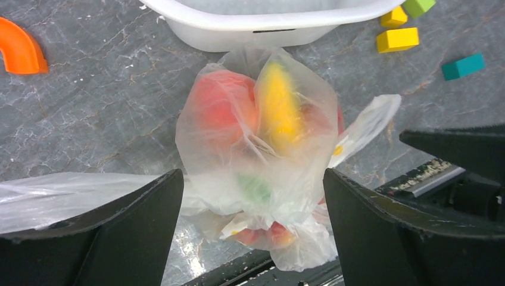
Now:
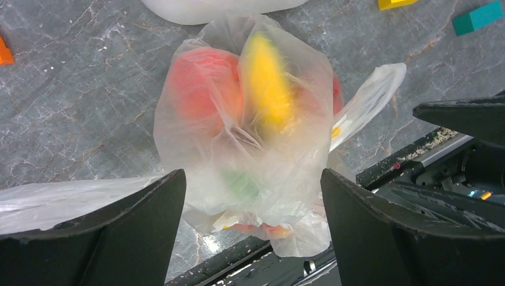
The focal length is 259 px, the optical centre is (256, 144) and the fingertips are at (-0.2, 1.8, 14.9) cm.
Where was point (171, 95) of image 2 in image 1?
[193, 107]
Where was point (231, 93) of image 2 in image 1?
[248, 108]
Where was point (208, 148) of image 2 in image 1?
[227, 153]
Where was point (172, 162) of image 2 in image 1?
[193, 165]
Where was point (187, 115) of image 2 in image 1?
[209, 124]
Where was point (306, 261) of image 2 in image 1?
[301, 282]
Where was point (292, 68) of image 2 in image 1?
[303, 90]
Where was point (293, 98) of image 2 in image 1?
[304, 113]
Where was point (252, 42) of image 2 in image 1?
[269, 67]
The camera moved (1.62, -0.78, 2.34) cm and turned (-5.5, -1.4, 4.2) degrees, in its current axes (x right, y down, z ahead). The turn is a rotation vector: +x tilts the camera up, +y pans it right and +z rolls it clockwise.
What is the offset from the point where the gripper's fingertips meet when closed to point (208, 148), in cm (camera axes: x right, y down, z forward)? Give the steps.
Same point in image 1: (227, 153)
Lens distortion: small
Corrected for the turn = (227, 153) rotated by (5.5, 1.4, -4.2) degrees = (233, 130)
Parallax in x = 233 − 208 = 25 px
Pixels from centre = 233 − 256 = -23 px
Depth = (focal length × move right − pixels from centre × move ahead) / parallax = (259 × 1.62 − (-23) × 2.34) / 25 = (419.58 − (-53.82)) / 25 = 473.4 / 25 = 18.9 cm
Right of the camera = (x − centre x) × depth / focal length = (208 − 256) × 18.9 / 259 = -3.5 cm
Down from the camera = (y − centre y) × depth / focal length = (148 − 144) × 18.9 / 259 = 0.3 cm
From the fingertips = (right, down, depth) − fingertips = (-3.5, 0.3, 18.9) − (-0.2, 1.8, 14.9) = (-3.3, -1.5, 4.0) cm
Is that point where the fingertips would close? no
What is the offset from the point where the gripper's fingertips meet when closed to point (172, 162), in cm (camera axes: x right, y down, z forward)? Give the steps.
Same point in image 1: (193, 165)
Lens distortion: small
Corrected for the turn = (193, 165) rotated by (5.5, 1.4, -4.2) degrees = (201, 144)
Parallax in x = 201 − 172 = 29 px
Pixels from centre = 201 − 256 = -55 px
Depth = (focal length × move right − pixels from centre × move ahead) / parallax = (259 × 1.62 − (-55) × 2.34) / 29 = (419.58 − (-128.7)) / 29 = 548.28 / 29 = 18.9 cm
Right of the camera = (x − centre x) × depth / focal length = (172 − 256) × 18.9 / 259 = -6.1 cm
Down from the camera = (y − centre y) × depth / focal length = (162 − 144) × 18.9 / 259 = 1.3 cm
From the fingertips = (right, down, depth) − fingertips = (-6.1, 1.3, 18.9) − (-0.2, 1.8, 14.9) = (-5.9, -0.5, 4.0) cm
Is that point where the fingertips would close? no
